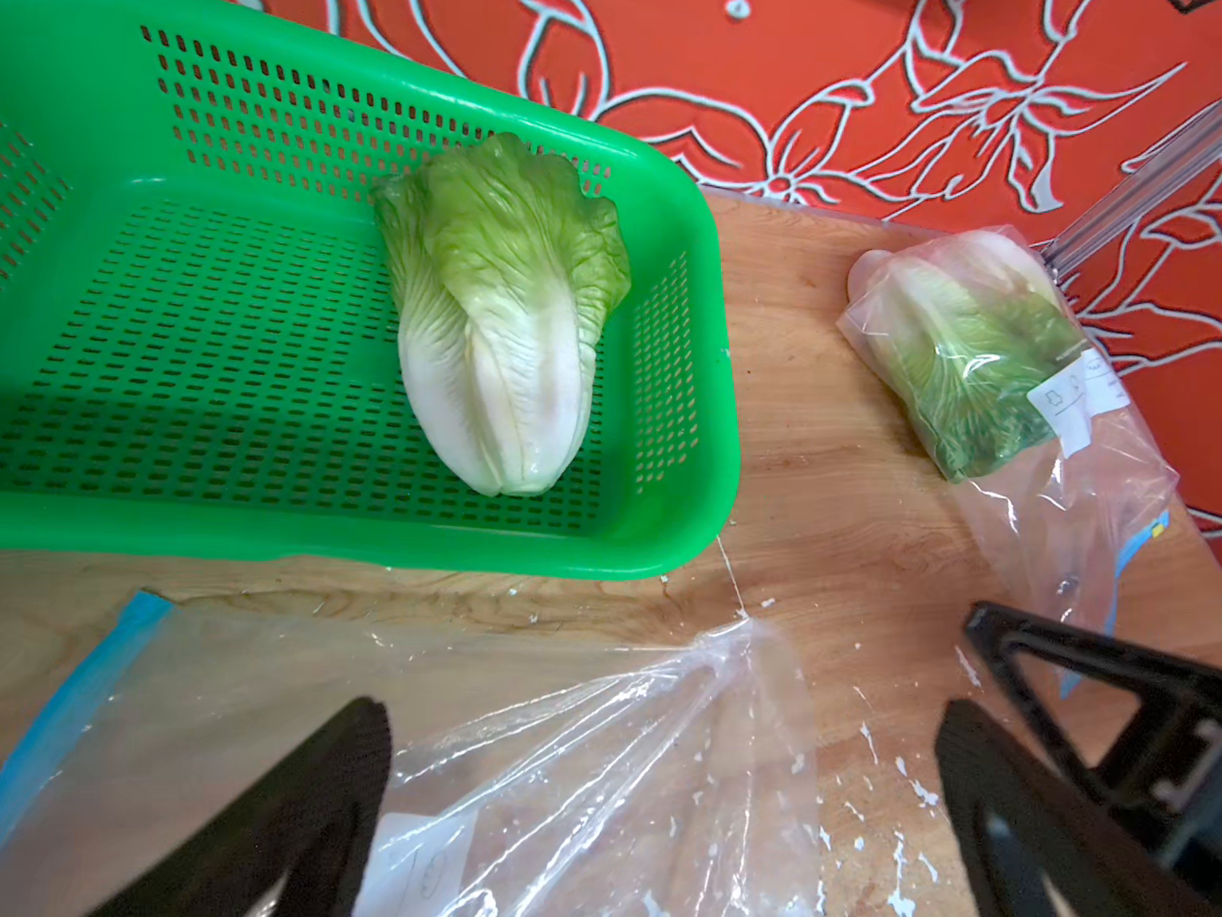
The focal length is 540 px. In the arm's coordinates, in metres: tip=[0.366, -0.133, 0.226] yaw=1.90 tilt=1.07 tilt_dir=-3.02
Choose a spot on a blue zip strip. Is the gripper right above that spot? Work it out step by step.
Blue zip strip: at (53, 735)
Going straight down, the gripper lands at: (520, 761)
Offset right in the picture ~ -0.181 m
Offset up in the picture ~ 0.008 m
Picture right, in the arm's axes = (cos(yaw), sin(yaw)) = (cos(1.90), sin(1.90)) = (-0.323, 0.946)
Picture up, in the arm's axes = (-sin(yaw), cos(yaw)) = (-0.946, -0.323)
Move = offset right * picture right + offset up * picture up = -0.181 * (-0.323, 0.946) + 0.008 * (-0.946, -0.323) = (0.051, -0.174) m
Target = tip + move = (0.366, -0.133) + (0.051, -0.174) = (0.417, -0.307) m
Distance to move = sqrt(0.051**2 + (-0.174)**2) = 0.181 m
Lined up (within 0.02 m)? 0.181 >= 0.02, so no
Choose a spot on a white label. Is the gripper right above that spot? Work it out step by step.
White label: at (419, 848)
Going straight down, the gripper lands at: (520, 761)
Offset right in the picture ~ -0.039 m
Offset up in the picture ~ -0.030 m
Picture right, in the arm's axes = (cos(yaw), sin(yaw)) = (cos(1.90), sin(1.90)) = (-0.323, 0.946)
Picture up, in the arm's axes = (-sin(yaw), cos(yaw)) = (-0.946, -0.323)
Move = offset right * picture right + offset up * picture up = -0.039 * (-0.323, 0.946) + (-0.030) * (-0.946, -0.323) = (0.041, -0.027) m
Target = tip + move = (0.366, -0.133) + (0.041, -0.027) = (0.407, -0.160) m
Distance to move = sqrt(0.041**2 + (-0.027)**2) = 0.049 m
Lined up (within 0.02 m)? 0.049 >= 0.02, so no
